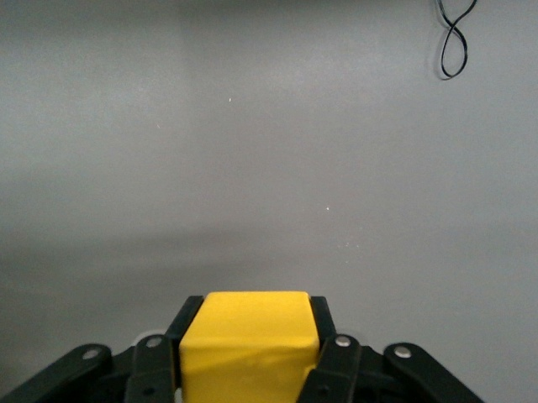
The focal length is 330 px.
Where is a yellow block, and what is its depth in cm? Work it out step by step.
Pixel: (249, 346)
Endpoints: (179, 347), (319, 347)
Span in pixels = 319 − 179 = 140 px
True span ≈ 4.8 cm
Distance = focal length × true span ÷ span in pixels = 330 × 4.8 ÷ 140 = 11.3 cm
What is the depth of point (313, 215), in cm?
54.9
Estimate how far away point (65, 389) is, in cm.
9.2
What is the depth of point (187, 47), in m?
0.485
